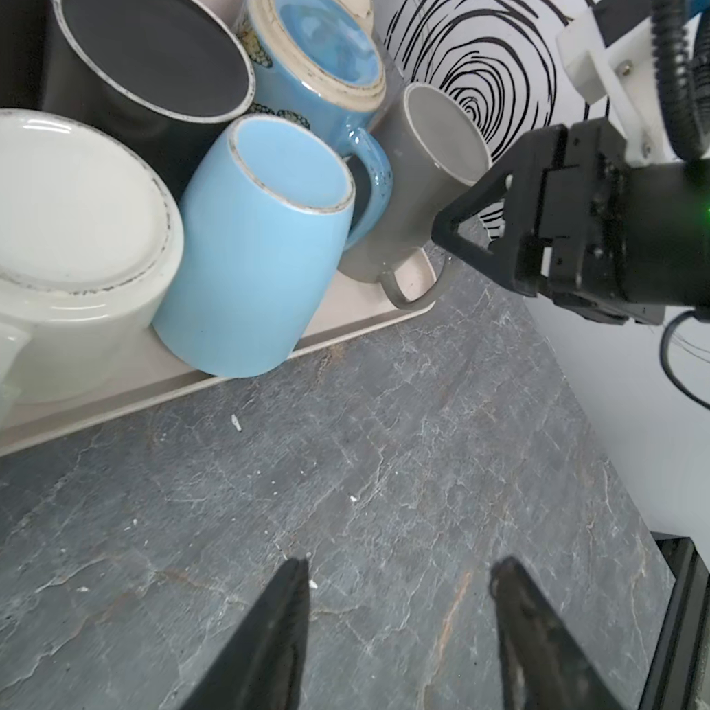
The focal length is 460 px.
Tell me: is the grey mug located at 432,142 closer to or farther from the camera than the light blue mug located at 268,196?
farther
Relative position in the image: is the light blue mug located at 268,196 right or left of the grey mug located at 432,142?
left
